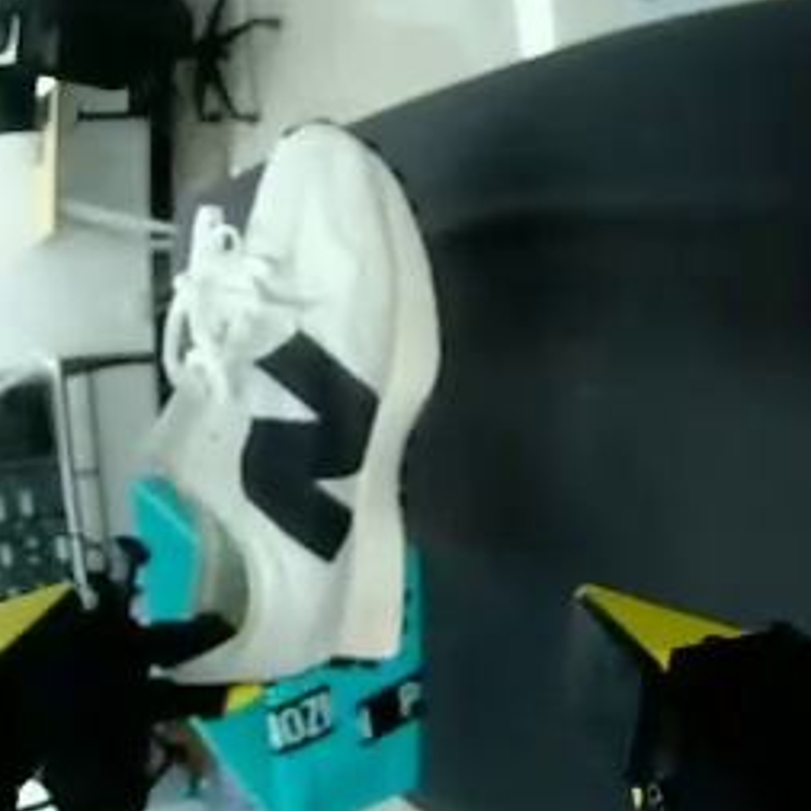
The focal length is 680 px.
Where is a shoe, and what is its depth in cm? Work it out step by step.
Location: (299, 357)
Opposite edges: (173, 394), (415, 421)
Span in the image = √((415 - 173)² + (421 - 394)²) = 244 px
Actual span ≈ 11.6 cm
Depth = focal length × actual span / span in the image = 680 × 11.6 / 244 = 32.3 cm
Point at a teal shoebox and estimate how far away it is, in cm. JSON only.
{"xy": [325, 745], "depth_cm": 53.1}
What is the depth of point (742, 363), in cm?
31.9
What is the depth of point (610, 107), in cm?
37.7
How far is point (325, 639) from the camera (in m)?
0.31
